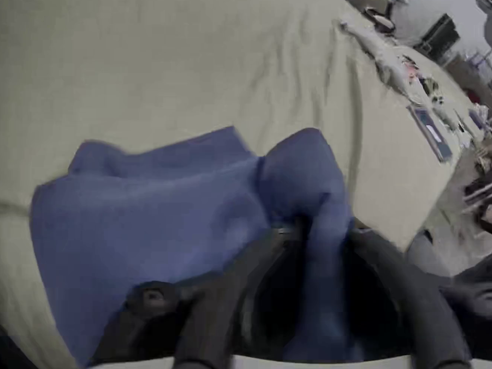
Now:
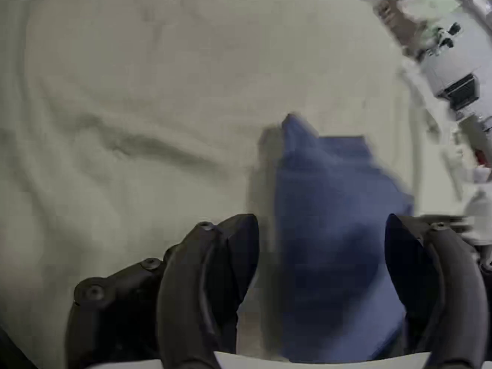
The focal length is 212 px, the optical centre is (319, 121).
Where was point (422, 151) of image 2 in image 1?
[373, 114]
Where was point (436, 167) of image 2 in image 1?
[402, 128]
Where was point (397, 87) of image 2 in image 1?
[329, 46]
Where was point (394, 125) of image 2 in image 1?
[314, 94]
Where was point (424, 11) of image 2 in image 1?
out of view
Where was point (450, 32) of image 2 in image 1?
out of view
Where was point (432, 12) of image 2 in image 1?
out of view
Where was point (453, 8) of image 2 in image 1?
out of view
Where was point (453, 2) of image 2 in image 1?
out of view
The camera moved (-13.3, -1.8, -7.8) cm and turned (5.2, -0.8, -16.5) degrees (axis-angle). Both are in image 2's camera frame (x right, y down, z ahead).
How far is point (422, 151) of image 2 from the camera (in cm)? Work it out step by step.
Match in image 1: (373, 114)
Lens distortion: too large to triangulate
Estimated depth: about 42.3 cm
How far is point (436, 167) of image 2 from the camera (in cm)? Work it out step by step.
Match in image 1: (402, 128)
Lens distortion: too large to triangulate
Estimated depth: about 45.2 cm
